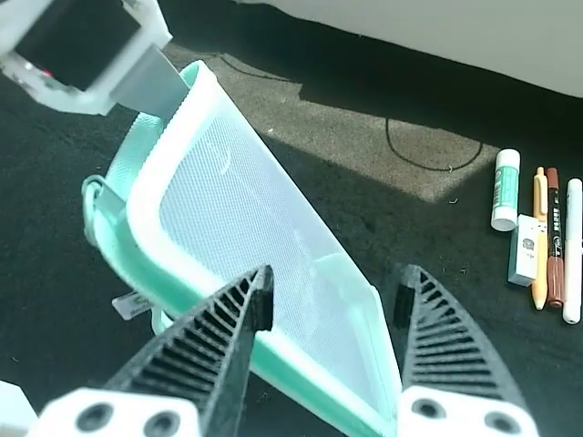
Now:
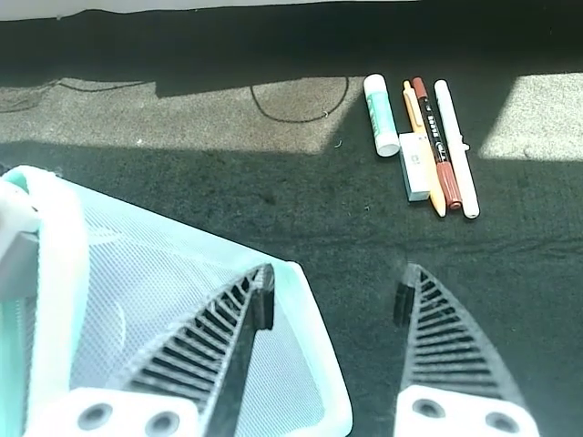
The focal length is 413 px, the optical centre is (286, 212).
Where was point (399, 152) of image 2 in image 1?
[513, 231]
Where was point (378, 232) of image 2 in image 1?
[466, 298]
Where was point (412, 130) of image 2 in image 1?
[533, 215]
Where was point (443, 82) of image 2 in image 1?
[578, 181]
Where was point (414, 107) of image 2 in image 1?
[542, 195]
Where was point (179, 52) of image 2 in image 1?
[332, 67]
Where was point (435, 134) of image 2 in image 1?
[556, 228]
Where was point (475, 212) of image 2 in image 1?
[575, 319]
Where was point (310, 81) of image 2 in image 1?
[444, 134]
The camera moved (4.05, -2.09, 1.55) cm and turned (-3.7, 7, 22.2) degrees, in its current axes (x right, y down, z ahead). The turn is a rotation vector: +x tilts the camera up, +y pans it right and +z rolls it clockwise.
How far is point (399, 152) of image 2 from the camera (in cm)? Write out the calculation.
In image 1: (513, 231)
Lens distortion: small
Corrected for the turn = (513, 231) rotated by (3.7, -7, -22.2) degrees = (439, 131)
Parallax in x = 439 - 399 = 40 px
Pixels from centre = 439 - 286 = 153 px
Depth = (focal length * move right - pixels from centre * move ahead) / parallax = (413 * 4.05 - 153 * 1.55) / 40 = (1672.65 - 237.15) / 40 = 1435.5 / 40 = 35.9 cm
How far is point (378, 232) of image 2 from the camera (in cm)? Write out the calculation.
In image 1: (466, 298)
Lens distortion: small
Corrected for the turn = (466, 298) rotated by (3.7, -7, -22.2) degrees = (422, 207)
Parallax in x = 422 - 378 = 44 px
Pixels from centre = 422 - 286 = 136 px
Depth = (focal length * move right - pixels from centre * move ahead) / parallax = (413 * 4.05 - 136 * 1.55) / 44 = (1672.65 - 210.8) / 44 = 1461.85 / 44 = 33.2 cm
